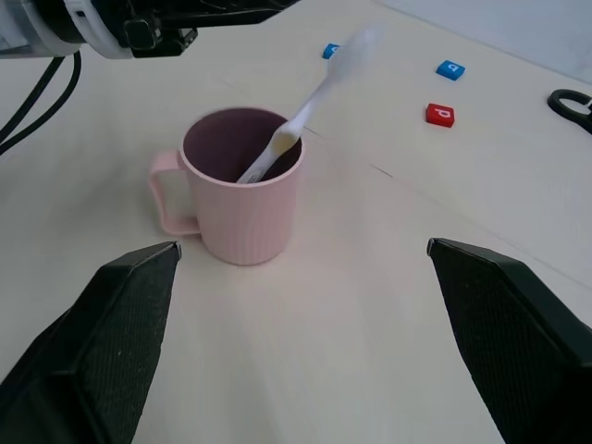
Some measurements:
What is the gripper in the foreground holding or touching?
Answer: Nothing, its jaws are empty.
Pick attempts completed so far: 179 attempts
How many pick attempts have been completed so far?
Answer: So far, 179 pick attempts have been completed.
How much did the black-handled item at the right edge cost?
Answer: I can't tell what it cost from a photo.
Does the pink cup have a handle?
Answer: Yes, the pink cup has a handle on its left side.
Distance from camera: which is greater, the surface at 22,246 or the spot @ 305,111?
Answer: The surface at 22,246
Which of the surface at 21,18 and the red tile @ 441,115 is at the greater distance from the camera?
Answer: The red tile @ 441,115
